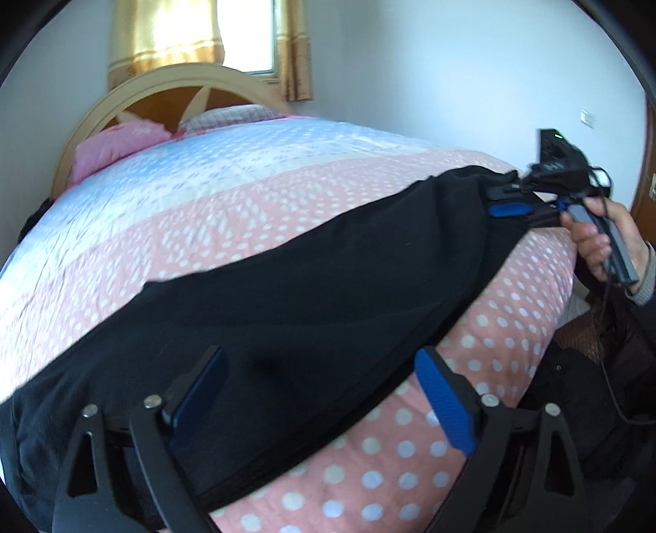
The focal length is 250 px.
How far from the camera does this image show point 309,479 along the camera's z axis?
0.315ft

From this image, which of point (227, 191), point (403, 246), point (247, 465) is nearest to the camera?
point (247, 465)

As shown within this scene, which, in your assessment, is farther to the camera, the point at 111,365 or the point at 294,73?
the point at 294,73

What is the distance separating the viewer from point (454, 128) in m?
1.279

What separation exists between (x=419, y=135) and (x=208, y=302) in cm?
194.0

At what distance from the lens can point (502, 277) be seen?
0.663ft

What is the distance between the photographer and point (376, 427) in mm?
118

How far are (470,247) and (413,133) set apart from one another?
5.987 ft

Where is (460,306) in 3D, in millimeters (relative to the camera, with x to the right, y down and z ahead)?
(108, 20, 171)

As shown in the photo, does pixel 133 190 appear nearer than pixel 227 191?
No

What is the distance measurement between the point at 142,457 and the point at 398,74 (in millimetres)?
2205

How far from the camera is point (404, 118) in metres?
1.570

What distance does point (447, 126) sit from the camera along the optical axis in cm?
131.5

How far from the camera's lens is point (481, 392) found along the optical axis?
12.5 centimetres

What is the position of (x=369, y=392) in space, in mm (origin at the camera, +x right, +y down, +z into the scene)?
(27, 62, 127)

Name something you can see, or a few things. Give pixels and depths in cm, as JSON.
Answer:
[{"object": "pants", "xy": [311, 279], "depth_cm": 19.1}, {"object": "dotted quilt", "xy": [393, 458], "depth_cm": 10.4}, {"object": "bed", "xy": [230, 197], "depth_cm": 34.7}]

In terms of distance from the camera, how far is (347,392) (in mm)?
126

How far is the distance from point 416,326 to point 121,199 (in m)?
0.584
